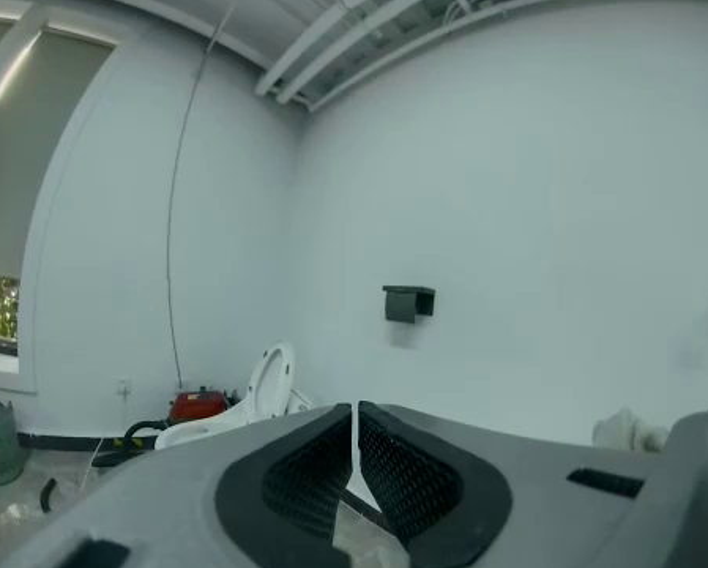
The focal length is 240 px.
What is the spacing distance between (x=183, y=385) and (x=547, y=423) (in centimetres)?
174.3

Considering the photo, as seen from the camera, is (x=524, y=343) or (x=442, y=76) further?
(x=442, y=76)

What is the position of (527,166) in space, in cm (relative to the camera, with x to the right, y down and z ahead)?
(60.3, -40.7, 67.8)

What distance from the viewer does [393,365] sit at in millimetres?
943

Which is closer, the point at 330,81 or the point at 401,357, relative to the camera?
the point at 401,357

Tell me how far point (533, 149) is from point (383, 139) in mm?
726

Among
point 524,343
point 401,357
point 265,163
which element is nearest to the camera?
point 524,343

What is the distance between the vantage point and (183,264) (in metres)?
1.207

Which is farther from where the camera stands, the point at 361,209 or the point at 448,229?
the point at 361,209

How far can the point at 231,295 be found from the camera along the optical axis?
4.602ft

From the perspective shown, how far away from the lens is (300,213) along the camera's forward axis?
1.546 meters

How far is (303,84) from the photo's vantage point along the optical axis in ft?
4.456

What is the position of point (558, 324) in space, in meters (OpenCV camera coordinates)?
(0.609, 0.118, 0.581)

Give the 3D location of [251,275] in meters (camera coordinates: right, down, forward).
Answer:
(-0.677, -0.058, 1.495)

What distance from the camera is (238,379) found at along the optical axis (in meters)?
1.417

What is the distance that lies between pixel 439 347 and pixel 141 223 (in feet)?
5.279

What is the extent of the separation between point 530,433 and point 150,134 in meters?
2.254

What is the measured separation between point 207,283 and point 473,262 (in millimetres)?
1407

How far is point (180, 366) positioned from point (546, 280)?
178.3 centimetres

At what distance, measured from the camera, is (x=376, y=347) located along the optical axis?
1.011 metres

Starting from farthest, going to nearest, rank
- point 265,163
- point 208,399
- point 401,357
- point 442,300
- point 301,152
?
point 301,152
point 265,163
point 208,399
point 401,357
point 442,300

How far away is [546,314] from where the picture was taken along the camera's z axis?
2.003ft

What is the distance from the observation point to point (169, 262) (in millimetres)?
1149
